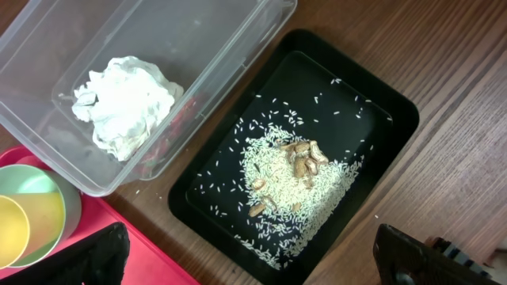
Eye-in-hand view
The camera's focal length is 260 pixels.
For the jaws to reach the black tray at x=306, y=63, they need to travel 0.071m right, 0.025m up and 0.277m forward.
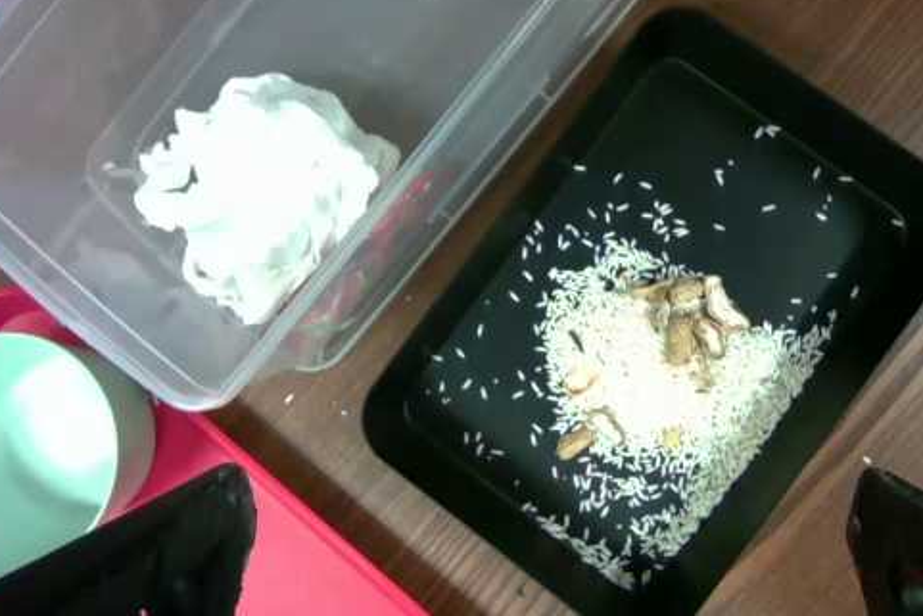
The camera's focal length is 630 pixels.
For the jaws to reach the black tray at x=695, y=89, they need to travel 0.077m right, 0.020m up and 0.276m forward.
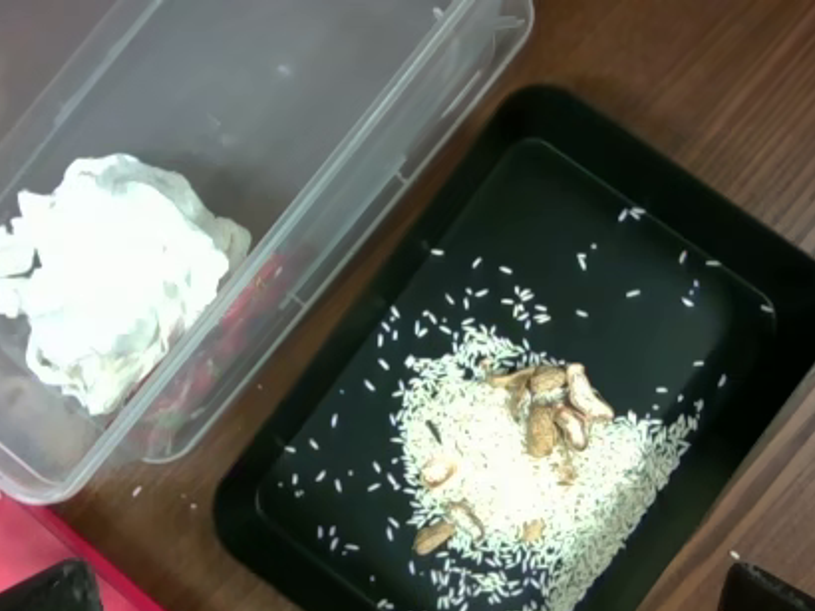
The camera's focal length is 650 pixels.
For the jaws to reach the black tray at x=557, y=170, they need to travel 0.077m right, 0.020m up and 0.276m forward.
